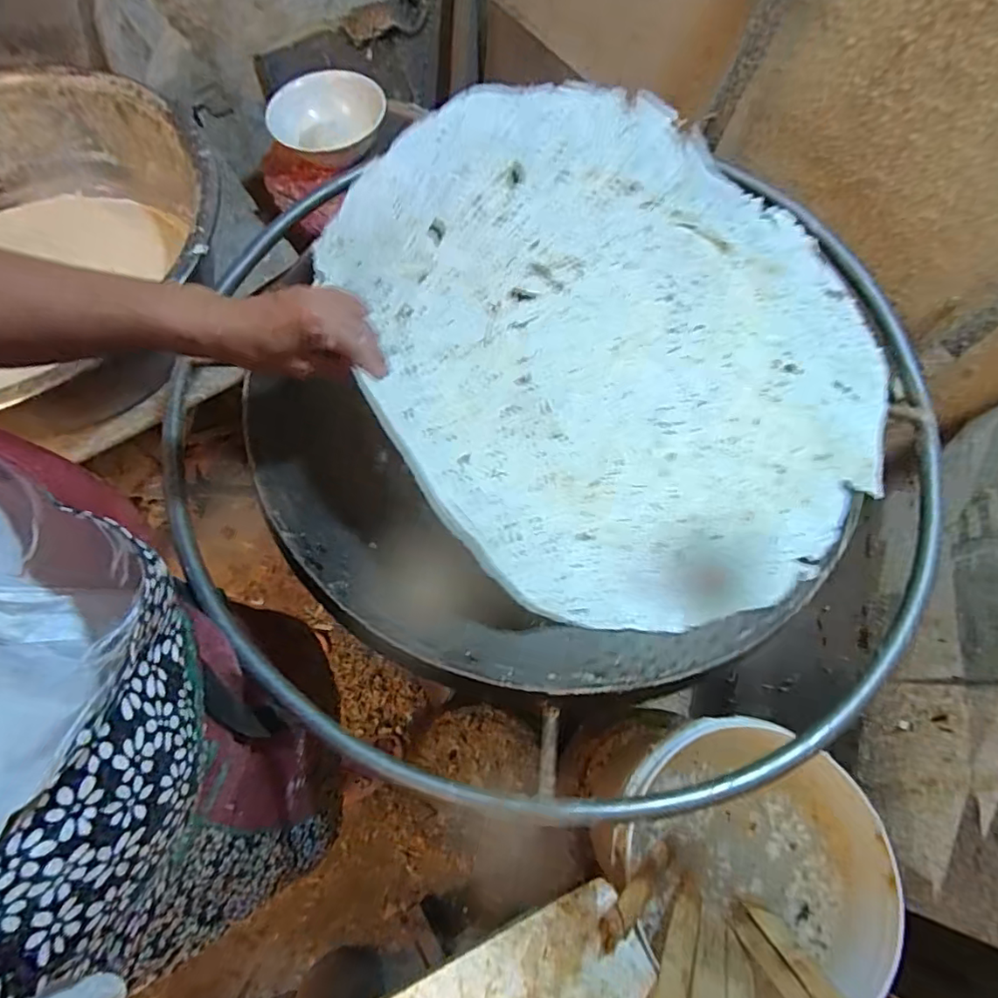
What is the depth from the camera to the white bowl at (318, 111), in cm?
89.3
